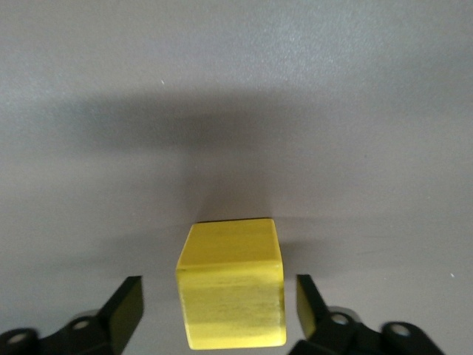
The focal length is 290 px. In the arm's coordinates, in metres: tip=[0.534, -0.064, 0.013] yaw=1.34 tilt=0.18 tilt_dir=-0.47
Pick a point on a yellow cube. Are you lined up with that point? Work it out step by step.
Yellow cube: pixel (229, 270)
Going straight down, the gripper lands at: (219, 282)
Offset right in the image ≈ 0.008 m
Offset up in the image ≈ 0.027 m
Image right, in the arm's axes = (cos(yaw), sin(yaw)) = (cos(1.34), sin(1.34)) = (0.229, 0.973)
Image up, in the arm's axes = (-sin(yaw), cos(yaw)) = (-0.973, 0.229)
Move = offset right · image right + offset up · image up = 0.008 · (0.229, 0.973) + 0.027 · (-0.973, 0.229) = (-0.024, 0.014) m
Goal = tip + move = (0.534, -0.064) + (-0.024, 0.014) = (0.510, -0.050) m
Distance to move = √((-0.024)² + 0.014²) = 0.028 m
Lined up (within 0.02 m)? 0.028 ≥ 0.02, so no
